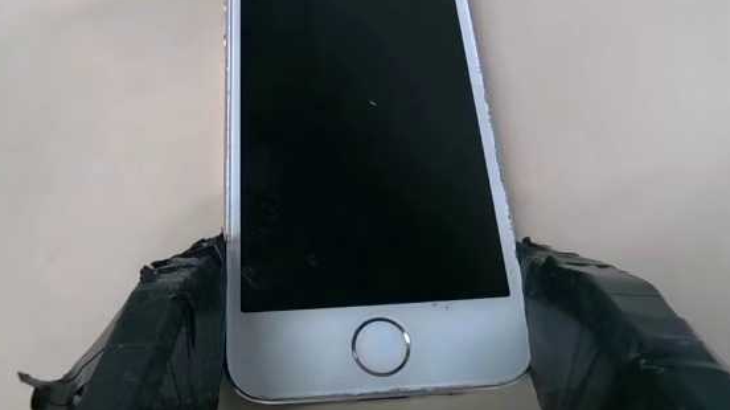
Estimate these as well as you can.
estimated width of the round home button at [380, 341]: 10 millimeters
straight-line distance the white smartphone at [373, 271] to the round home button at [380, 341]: 13 millimeters
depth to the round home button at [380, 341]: 95 millimeters
